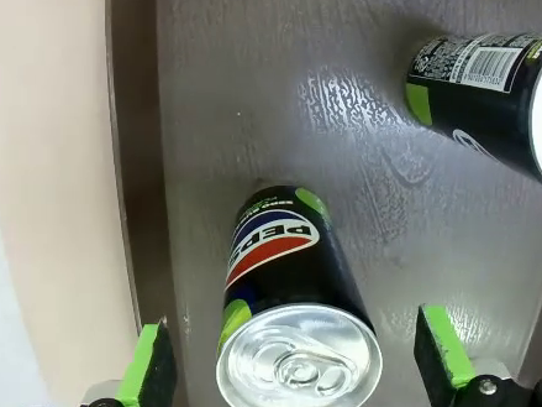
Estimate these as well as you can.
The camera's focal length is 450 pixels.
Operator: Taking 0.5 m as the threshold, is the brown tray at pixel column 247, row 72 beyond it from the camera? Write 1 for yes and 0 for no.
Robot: 0
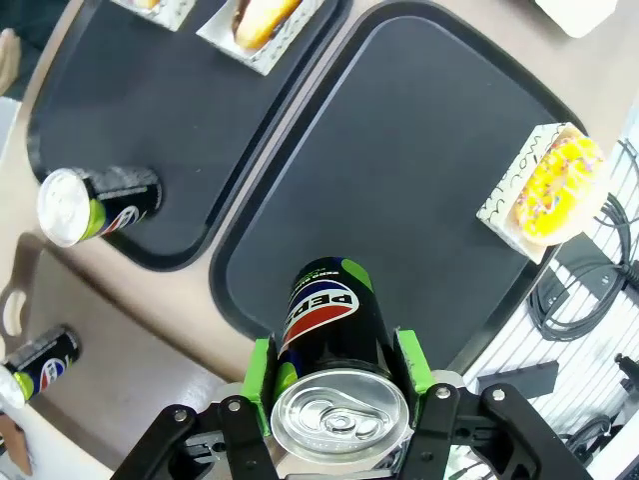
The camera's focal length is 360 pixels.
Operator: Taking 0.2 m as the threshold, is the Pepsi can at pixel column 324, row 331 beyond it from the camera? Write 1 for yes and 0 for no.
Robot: 0
